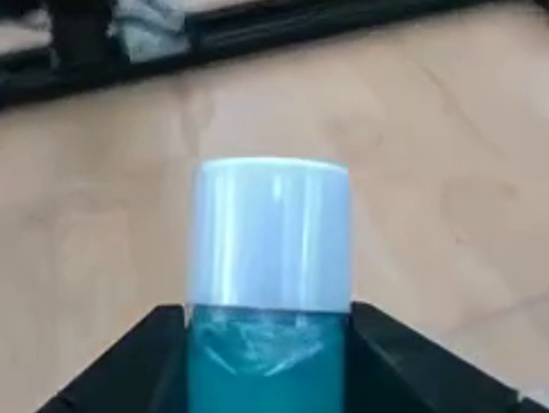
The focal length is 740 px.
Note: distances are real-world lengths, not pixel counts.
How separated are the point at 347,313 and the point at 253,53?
0.527m

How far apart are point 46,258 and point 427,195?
232 millimetres

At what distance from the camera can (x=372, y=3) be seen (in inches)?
24.57

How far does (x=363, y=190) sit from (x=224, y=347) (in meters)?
0.371

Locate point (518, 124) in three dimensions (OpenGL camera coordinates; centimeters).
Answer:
(15.6, 5.3, -50.1)

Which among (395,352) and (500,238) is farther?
(500,238)

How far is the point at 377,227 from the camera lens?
0.435 m

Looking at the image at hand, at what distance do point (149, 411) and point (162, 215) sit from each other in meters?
0.395

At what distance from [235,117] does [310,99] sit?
5.7cm

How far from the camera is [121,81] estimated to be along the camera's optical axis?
1.940 feet

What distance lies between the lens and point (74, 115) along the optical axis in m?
0.566

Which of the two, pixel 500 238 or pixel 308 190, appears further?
pixel 500 238

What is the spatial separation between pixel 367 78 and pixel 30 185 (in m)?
0.260

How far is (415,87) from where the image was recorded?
548mm

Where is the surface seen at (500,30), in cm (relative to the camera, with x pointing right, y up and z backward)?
(17.3, 13.7, -59.8)

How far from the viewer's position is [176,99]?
0.568 meters

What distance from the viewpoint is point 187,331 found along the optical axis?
101mm

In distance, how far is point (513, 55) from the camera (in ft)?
1.864

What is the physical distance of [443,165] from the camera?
1.553ft

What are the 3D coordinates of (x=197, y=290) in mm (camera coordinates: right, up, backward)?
(-11, -11, -100)
